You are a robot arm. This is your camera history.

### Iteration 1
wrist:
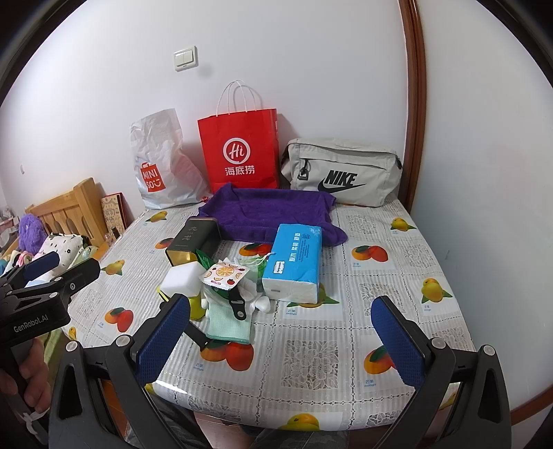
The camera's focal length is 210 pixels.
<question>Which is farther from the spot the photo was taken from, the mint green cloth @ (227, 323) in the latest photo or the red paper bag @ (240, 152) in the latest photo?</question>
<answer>red paper bag</answer>
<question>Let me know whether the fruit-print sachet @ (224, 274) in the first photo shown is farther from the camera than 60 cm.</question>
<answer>No</answer>

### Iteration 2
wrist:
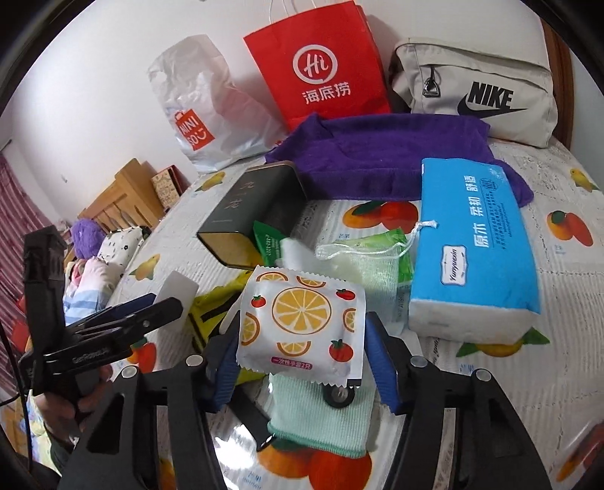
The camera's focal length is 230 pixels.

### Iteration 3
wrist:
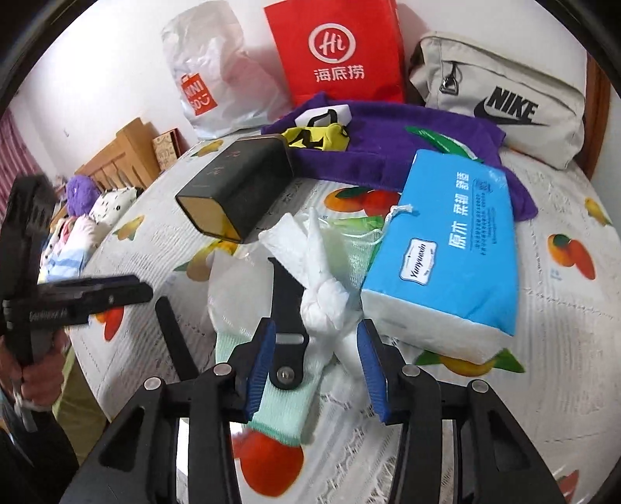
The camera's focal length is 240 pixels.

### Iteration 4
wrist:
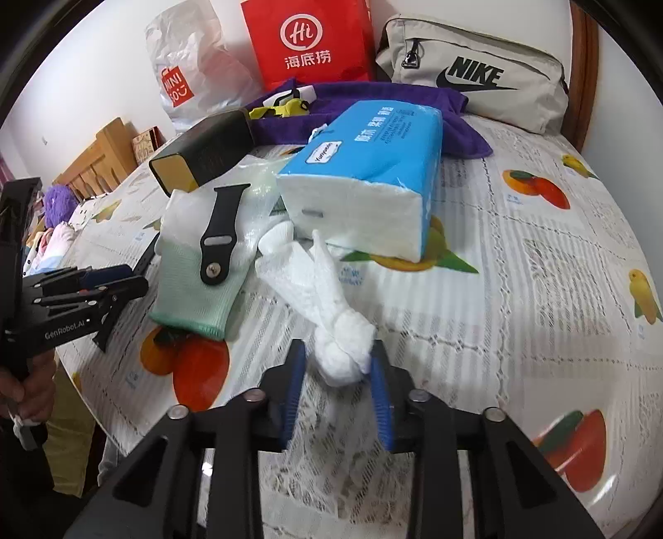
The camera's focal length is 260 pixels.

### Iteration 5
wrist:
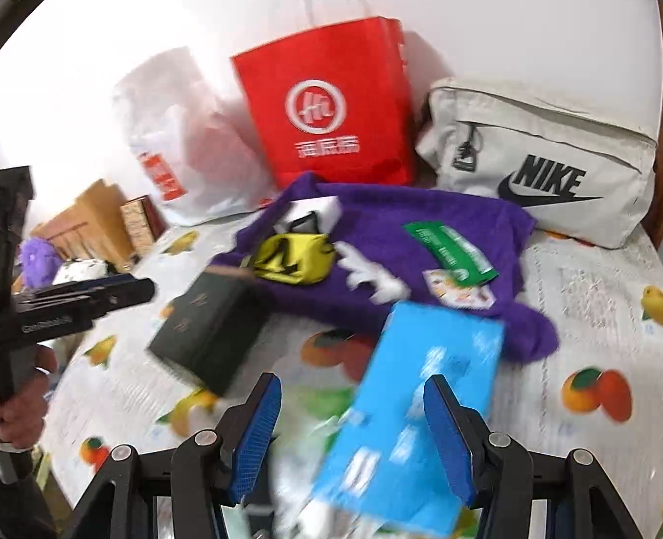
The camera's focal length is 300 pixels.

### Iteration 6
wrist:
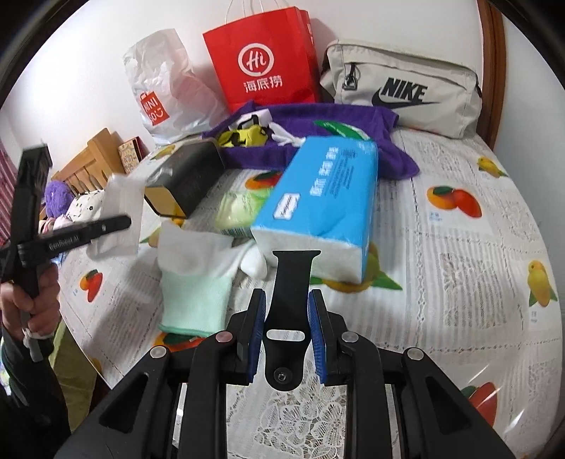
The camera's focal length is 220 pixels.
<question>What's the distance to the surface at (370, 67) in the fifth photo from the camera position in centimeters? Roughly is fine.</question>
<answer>32</answer>
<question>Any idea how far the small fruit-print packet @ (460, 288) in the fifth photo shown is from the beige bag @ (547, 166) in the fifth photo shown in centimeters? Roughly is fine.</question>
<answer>20</answer>
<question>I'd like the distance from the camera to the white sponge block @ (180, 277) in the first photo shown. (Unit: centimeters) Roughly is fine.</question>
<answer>30</answer>
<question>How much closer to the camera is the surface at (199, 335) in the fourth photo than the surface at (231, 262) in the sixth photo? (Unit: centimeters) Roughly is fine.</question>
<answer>6</answer>
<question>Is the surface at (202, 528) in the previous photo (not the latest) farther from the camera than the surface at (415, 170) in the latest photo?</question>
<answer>No</answer>
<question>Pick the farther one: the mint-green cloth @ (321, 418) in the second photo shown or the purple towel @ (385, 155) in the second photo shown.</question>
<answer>purple towel</answer>
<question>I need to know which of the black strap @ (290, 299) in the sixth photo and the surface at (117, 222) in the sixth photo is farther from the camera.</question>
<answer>surface at (117, 222) in the sixth photo</answer>
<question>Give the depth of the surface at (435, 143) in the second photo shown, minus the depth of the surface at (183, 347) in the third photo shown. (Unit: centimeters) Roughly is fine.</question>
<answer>12</answer>
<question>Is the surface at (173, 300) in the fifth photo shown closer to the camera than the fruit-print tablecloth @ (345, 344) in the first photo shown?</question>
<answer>No</answer>
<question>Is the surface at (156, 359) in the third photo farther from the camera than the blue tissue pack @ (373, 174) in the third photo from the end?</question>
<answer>Yes</answer>
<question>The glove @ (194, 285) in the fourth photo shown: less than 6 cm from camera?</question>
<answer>No</answer>
